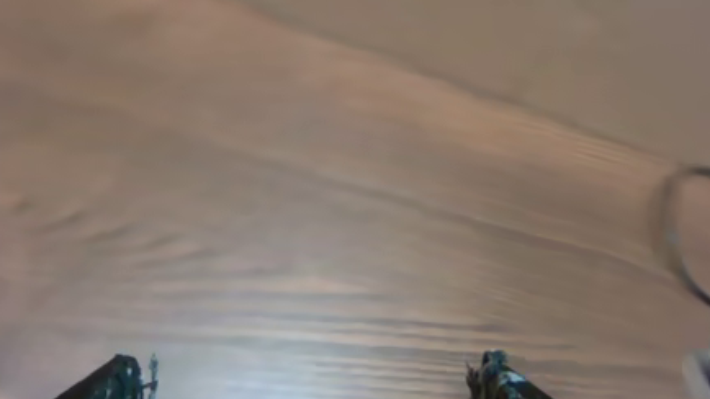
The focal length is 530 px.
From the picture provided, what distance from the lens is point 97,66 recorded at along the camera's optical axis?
407 millimetres

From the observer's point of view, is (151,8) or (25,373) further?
(151,8)

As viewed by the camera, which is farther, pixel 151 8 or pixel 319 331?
pixel 151 8

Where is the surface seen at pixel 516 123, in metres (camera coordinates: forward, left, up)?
(0.566, -0.166, 0.079)

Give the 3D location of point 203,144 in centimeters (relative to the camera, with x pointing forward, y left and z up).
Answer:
(41.1, 11.9, 4.3)

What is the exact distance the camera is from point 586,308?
1.570ft

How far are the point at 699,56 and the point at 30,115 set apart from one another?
0.580m

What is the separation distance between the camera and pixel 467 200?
0.488 metres

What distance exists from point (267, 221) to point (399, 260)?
0.363 ft

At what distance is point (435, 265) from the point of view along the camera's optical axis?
1.441ft

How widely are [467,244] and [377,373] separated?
14.5cm

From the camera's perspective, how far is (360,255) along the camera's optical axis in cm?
41.6

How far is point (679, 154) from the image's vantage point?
0.627 m

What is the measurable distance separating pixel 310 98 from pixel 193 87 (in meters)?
0.102

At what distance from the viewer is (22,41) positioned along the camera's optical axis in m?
0.393

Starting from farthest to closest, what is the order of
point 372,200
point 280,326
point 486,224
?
point 486,224 → point 372,200 → point 280,326

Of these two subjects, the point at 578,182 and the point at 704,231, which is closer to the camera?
the point at 578,182

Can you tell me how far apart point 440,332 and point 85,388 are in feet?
1.174

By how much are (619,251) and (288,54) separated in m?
0.368

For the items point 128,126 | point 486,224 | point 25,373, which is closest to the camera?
point 25,373

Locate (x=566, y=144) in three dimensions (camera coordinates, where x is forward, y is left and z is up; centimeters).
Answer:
(58.0, -22.4, 5.8)

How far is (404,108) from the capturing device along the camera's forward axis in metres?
0.515

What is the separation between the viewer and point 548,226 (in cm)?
51.1
